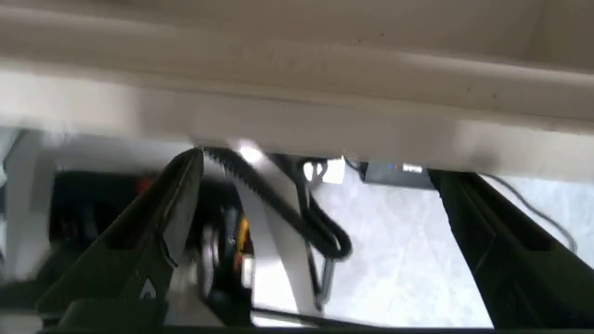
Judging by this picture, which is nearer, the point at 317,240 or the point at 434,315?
the point at 317,240

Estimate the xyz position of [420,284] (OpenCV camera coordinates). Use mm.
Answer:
(372, 347, 885)

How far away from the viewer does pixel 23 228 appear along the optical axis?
46.6cm

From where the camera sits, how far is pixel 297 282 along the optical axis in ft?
1.704

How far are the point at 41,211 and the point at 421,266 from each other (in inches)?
34.35

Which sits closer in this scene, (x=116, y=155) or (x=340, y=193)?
(x=116, y=155)

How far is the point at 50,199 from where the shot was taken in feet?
1.483

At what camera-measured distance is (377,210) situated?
0.771 metres

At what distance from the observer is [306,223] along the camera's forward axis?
1.593 feet

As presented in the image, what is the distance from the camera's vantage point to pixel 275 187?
1.457 feet

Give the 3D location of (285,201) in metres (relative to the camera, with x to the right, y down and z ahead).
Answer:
(-0.014, 0.053, 0.457)

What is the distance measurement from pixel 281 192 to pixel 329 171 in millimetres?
290

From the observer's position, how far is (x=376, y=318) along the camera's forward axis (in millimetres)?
948

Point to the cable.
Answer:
(311, 218)

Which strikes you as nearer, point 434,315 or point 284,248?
point 284,248

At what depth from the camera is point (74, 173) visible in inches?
17.02

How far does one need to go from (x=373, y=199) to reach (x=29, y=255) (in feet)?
2.236

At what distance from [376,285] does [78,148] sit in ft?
2.645
